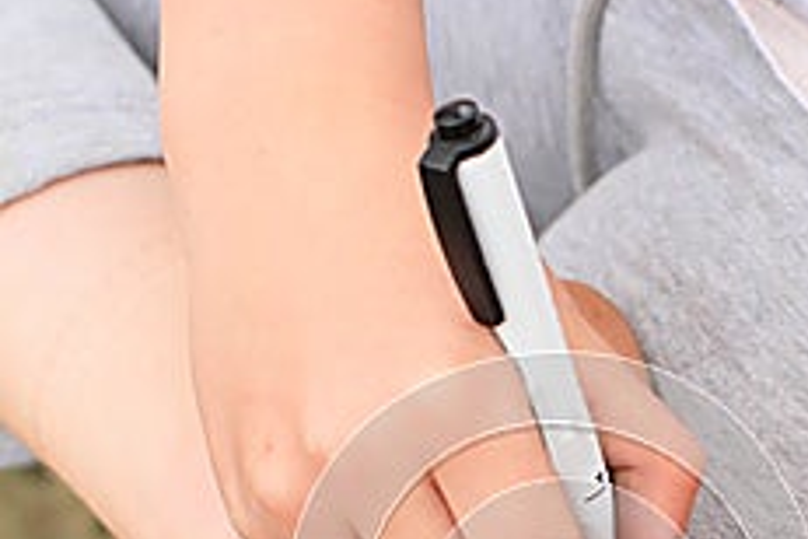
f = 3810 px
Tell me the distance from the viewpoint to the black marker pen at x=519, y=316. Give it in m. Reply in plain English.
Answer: The estimated depth of the black marker pen at x=519, y=316 from the camera is 0.810 m.
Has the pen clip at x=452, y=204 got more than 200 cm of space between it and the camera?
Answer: No.
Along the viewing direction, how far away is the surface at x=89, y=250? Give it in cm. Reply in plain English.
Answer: The range from the camera to the surface at x=89, y=250 is 98.4 cm.
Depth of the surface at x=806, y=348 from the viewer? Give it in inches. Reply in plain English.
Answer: From the lens, the surface at x=806, y=348 is about 37.5 in away.
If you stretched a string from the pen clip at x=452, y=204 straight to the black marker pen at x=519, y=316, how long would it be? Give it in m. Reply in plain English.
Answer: A straight line from the pen clip at x=452, y=204 to the black marker pen at x=519, y=316 would be 0.049 m long.
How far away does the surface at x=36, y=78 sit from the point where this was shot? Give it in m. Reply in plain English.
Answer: Seen from the camera, the surface at x=36, y=78 lies at a depth of 1.024 m.
